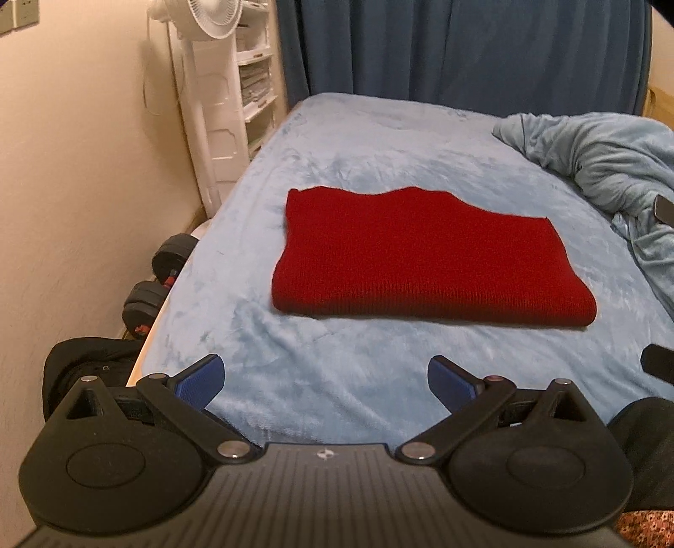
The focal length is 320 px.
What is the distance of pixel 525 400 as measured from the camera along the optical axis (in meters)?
0.080

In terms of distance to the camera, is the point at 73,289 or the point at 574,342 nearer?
the point at 574,342

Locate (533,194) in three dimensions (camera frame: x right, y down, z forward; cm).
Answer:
(54.9, -23.5, 68.3)

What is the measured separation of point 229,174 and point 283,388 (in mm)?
1079

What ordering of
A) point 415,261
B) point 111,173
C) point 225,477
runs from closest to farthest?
point 225,477, point 415,261, point 111,173

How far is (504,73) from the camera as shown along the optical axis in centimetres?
106.4

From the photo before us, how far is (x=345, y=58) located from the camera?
3.873 feet

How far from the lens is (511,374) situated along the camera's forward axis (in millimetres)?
335

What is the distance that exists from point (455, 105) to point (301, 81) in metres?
0.753

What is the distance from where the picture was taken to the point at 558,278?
407 millimetres

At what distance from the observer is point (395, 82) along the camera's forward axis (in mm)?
1245

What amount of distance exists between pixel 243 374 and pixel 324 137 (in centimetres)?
76.7

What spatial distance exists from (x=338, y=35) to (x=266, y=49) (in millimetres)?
330

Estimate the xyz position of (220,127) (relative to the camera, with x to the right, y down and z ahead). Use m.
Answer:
(-0.402, -0.582, 1.034)

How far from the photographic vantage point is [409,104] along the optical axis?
4.066ft

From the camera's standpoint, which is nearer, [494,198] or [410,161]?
[494,198]

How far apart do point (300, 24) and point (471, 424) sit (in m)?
1.592

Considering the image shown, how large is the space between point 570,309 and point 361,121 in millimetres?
935

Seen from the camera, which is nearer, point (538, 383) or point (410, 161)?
point (538, 383)

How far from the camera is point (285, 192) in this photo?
619 mm

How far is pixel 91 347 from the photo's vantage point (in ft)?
1.462

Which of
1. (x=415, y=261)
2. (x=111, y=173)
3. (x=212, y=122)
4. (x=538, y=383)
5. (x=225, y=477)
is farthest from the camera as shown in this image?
(x=212, y=122)

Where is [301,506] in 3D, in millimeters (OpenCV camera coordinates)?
(-5, 39, 45)
